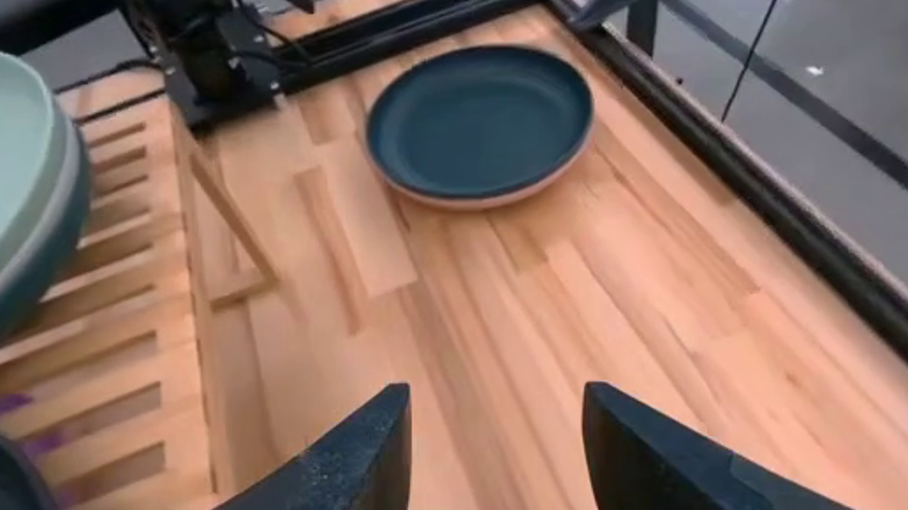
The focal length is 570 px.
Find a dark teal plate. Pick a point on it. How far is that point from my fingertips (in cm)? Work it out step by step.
Where the fingertips would meet: at (506, 401), depth ≈ 10.9 cm
Dark teal plate: at (479, 120), depth ≈ 52.3 cm
Ahead = object depth - fingertip depth = 52.3 - 10.9 = 41.4 cm
Right of the fingertips ≈ 1.5 cm
Down from the fingertips ≈ -18.7 cm
Total distance = sqrt(ahead^2 + right^2 + down^2) = sqrt(41.4^2 + 1.5^2 + (-18.7)^2) = 45.5 cm
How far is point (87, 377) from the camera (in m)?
0.232
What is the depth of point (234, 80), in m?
0.602
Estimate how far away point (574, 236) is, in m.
0.449
